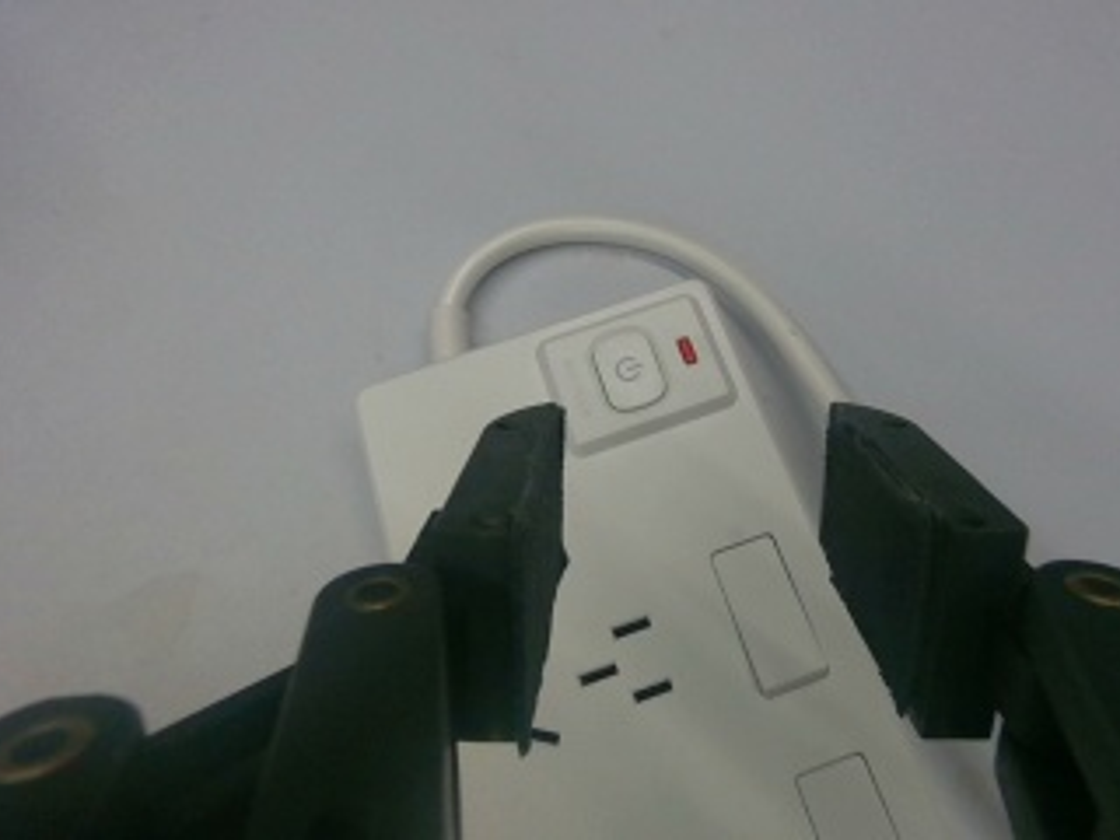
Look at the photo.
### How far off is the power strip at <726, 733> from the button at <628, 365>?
7.7 centimeters

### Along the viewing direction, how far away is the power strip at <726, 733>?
14.2 centimeters

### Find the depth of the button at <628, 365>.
16.7 centimeters

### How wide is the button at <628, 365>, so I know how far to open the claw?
1.3 centimeters

